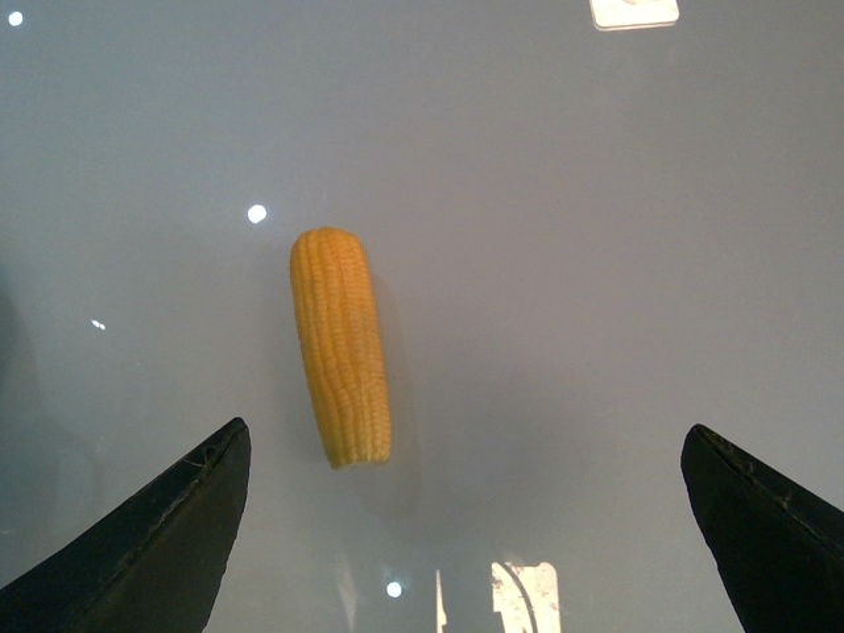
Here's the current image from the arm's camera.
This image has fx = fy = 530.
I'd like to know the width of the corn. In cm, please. Just about 4.9 cm.
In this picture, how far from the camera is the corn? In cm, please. 30.0 cm from the camera.
